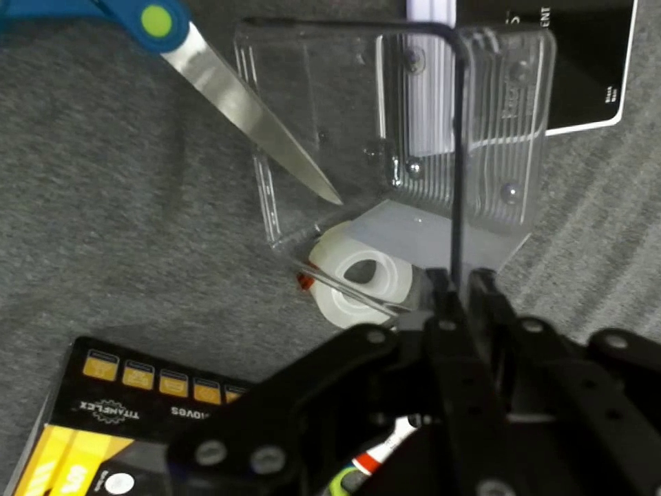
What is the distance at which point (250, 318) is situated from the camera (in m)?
0.279

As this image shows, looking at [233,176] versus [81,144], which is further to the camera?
[233,176]

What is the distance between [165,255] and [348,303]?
9.7 centimetres

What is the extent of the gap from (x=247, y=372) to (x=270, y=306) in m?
0.042

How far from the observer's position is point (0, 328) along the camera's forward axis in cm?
24.6

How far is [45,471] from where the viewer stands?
0.708 ft

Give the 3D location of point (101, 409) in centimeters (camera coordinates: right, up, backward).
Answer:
(-9.9, -7.1, -23.0)

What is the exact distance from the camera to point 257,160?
0.800ft

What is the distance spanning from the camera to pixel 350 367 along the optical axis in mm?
107

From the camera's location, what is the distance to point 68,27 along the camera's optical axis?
213mm

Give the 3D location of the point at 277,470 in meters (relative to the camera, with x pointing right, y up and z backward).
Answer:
(-0.009, -0.037, -0.086)

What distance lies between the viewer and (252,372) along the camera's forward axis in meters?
0.292

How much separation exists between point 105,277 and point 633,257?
33.2 centimetres

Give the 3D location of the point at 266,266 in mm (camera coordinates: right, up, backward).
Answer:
(-33, -10, -271)

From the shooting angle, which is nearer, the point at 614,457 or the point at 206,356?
the point at 614,457

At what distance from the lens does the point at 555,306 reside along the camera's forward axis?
1.097 ft

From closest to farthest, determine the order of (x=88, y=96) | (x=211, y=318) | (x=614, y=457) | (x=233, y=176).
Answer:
(x=614, y=457) < (x=88, y=96) < (x=233, y=176) < (x=211, y=318)

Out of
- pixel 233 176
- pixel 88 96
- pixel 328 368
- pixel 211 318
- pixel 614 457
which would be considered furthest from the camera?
pixel 211 318

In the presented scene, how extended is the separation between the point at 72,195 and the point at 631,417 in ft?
0.756

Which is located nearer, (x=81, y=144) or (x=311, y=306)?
(x=81, y=144)

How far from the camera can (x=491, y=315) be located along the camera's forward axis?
0.458 feet

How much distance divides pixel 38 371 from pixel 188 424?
0.078 m

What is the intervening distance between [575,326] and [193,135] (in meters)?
0.281
